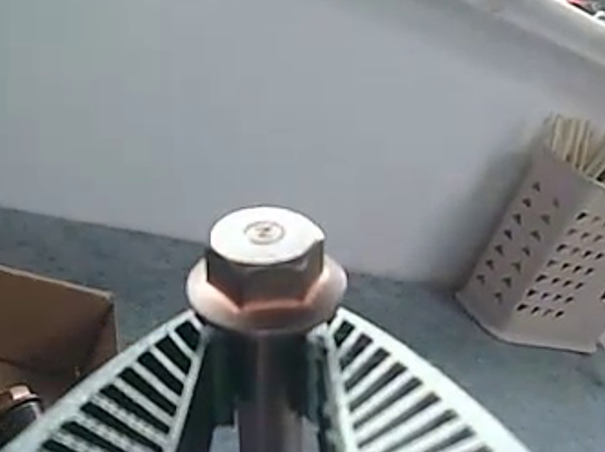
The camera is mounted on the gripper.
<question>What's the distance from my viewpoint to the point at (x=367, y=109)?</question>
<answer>Approx. 24.6 inches.</answer>
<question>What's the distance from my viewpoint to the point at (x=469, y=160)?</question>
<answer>Approx. 27.7 inches.</answer>
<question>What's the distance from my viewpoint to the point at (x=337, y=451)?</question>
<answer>Approx. 3.6 inches.</answer>
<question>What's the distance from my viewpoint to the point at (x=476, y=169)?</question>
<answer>Approx. 28.1 inches.</answer>
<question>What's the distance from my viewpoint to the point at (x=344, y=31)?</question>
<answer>Approx. 22.7 inches.</answer>
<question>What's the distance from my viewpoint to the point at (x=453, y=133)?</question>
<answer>Approx. 26.7 inches.</answer>
